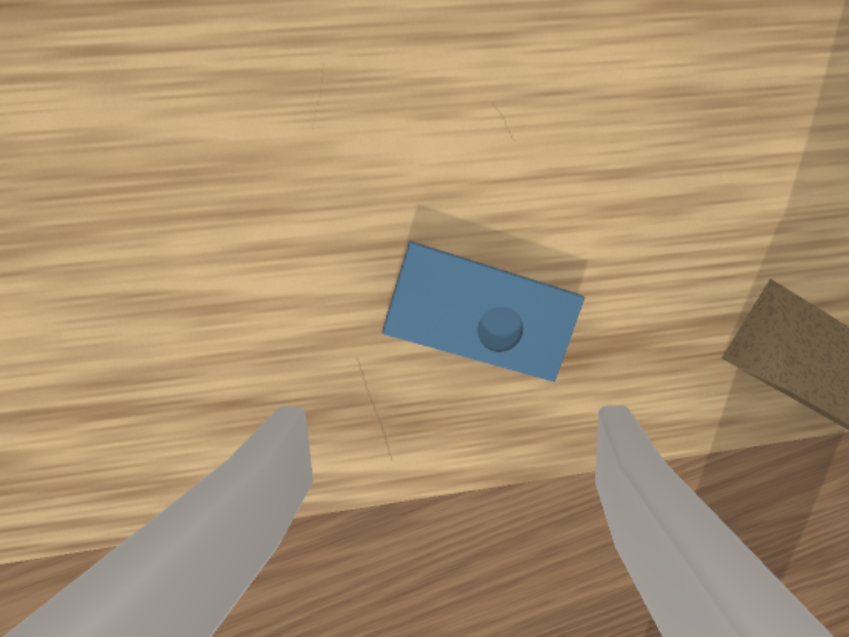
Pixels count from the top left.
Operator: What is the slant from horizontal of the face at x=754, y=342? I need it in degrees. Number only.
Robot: 90
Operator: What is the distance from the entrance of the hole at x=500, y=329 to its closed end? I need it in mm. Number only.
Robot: 5
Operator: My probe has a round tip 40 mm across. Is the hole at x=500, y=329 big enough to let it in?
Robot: no
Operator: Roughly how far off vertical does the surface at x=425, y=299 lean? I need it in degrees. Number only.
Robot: 90
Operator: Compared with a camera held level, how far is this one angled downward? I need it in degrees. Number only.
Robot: 78
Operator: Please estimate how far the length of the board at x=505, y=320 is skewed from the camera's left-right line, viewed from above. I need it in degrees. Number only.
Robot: 17
